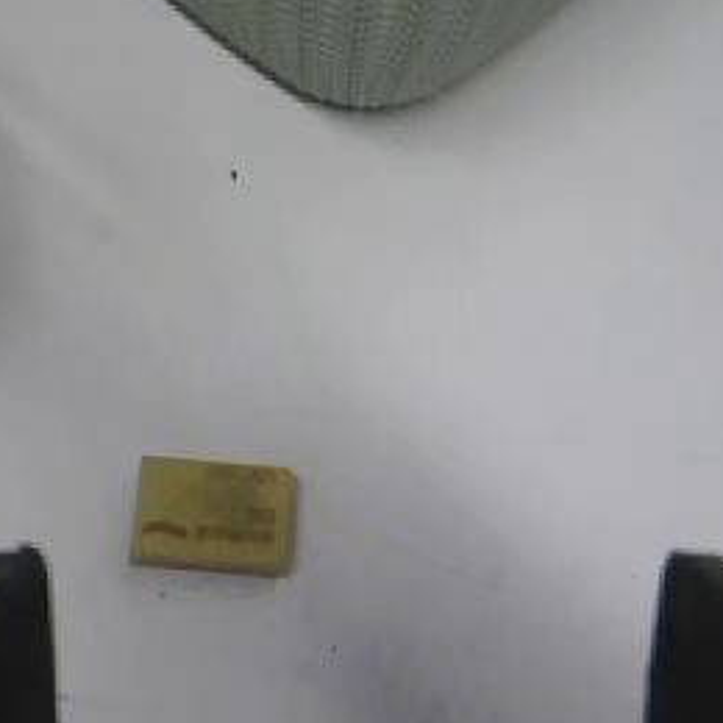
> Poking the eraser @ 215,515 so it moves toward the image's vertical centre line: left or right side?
left
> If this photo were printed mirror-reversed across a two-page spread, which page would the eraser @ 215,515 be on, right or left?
right
